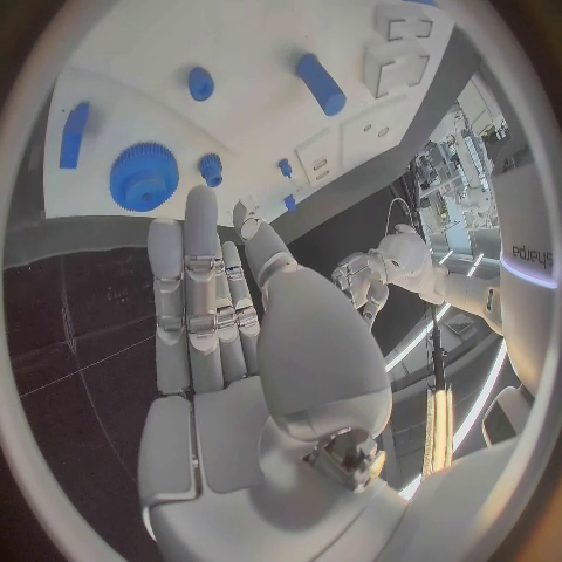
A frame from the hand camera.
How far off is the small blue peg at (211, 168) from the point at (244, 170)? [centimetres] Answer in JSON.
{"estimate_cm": 5.7}
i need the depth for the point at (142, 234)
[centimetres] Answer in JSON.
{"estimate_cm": 16.4}
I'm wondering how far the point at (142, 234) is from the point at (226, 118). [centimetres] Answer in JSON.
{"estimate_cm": 16.8}
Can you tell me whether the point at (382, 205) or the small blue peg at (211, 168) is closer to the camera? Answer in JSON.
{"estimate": "small blue peg at (211, 168)"}
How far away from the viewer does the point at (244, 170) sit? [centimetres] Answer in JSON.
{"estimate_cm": 17.1}
